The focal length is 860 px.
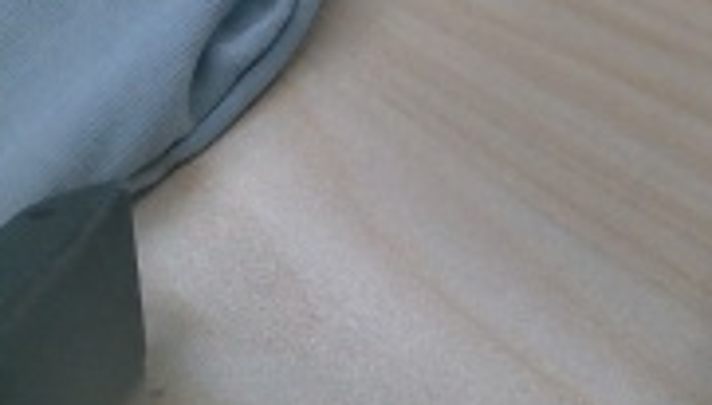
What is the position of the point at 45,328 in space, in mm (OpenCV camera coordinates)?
(-25, 10, 70)

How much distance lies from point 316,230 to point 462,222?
1.9 cm

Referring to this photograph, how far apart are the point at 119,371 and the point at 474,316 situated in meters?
0.04

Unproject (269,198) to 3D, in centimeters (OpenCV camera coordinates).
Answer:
(-1.1, -0.1, 11.3)

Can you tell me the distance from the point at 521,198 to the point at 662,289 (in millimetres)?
21

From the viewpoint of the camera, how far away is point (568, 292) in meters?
0.10

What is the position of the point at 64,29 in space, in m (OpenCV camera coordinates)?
(-0.041, -0.024, 0.121)

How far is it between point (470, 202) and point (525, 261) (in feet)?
0.04

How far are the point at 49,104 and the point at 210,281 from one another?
0.03 m

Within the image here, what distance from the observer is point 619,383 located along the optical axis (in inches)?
3.94

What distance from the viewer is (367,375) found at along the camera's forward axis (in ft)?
0.34

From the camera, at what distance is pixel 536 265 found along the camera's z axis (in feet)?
0.35

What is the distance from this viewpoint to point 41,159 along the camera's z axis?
0.10 m

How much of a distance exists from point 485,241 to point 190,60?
0.04 m

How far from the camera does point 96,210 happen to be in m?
0.08

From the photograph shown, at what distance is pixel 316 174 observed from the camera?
11.5 centimetres

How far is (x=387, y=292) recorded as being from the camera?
107mm

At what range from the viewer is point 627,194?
111mm
